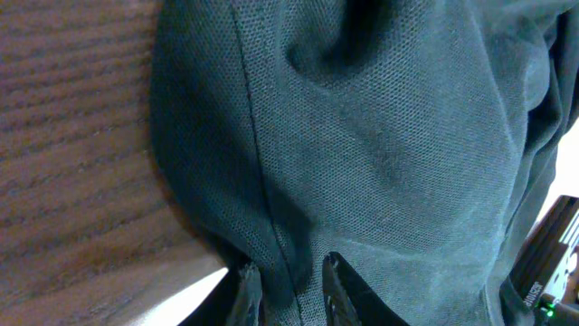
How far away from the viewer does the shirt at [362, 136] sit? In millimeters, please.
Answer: approx. 95 mm
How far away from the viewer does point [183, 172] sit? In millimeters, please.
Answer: approx. 82 mm
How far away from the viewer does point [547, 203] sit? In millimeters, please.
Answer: approx. 333 mm
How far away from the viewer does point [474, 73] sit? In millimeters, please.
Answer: approx. 108 mm
